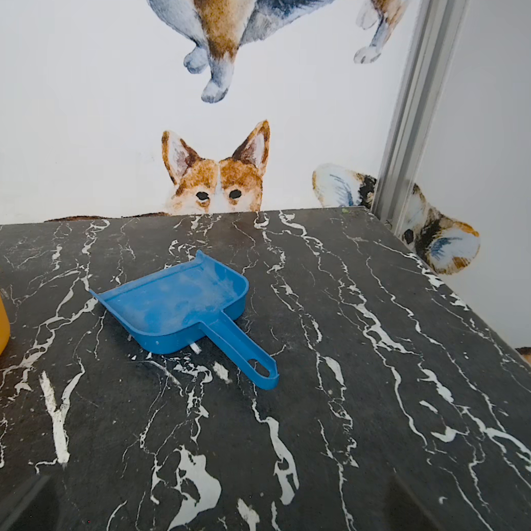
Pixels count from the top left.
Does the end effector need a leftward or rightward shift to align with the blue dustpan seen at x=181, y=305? Left
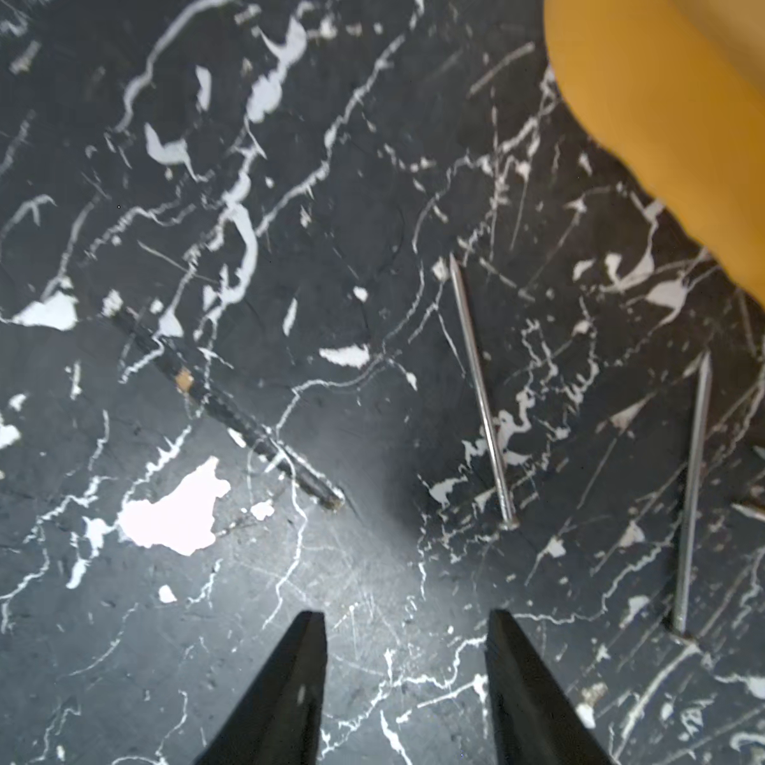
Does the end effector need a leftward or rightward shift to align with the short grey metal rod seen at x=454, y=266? Right
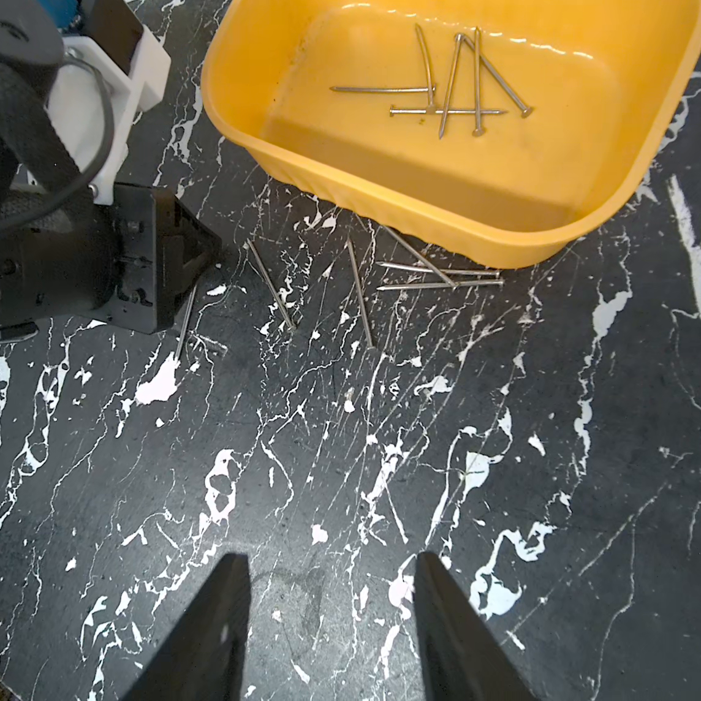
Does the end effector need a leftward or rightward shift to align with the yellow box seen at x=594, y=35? Right
